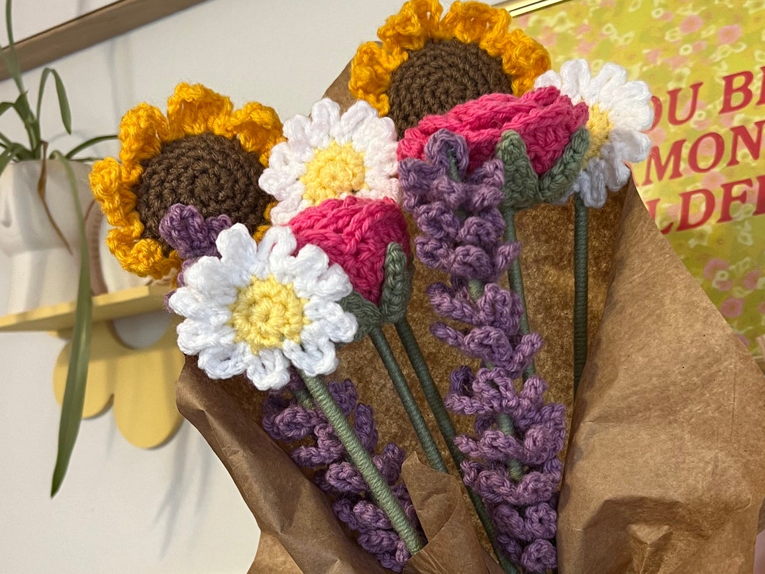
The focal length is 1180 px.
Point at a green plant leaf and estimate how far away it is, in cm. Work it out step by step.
Pixel: (77, 350)
Edge pixels: (53, 493), (69, 166)
Apparent size = sqrt((69 - 53)^2 + (493 - 166)^2) = 327 px
Actual size: about 24.9 cm
Depth = focal length * actual size / apparent size = 1180 * 24.9 / 327 = 89.9 cm
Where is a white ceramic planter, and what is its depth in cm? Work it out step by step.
Pixel: (38, 233)
Edge pixels: (37, 307), (40, 163)
Apparent size = sqrt((40 - 37)^2 + (307 - 163)^2) = 144 px
Actual size: about 12.4 cm
Depth = focal length * actual size / apparent size = 1180 * 12.4 / 144 = 101.6 cm
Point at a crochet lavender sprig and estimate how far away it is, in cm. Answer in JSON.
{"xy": [494, 344], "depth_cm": 52.0}
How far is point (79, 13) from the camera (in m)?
1.065
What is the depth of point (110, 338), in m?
1.075
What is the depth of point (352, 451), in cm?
53.9
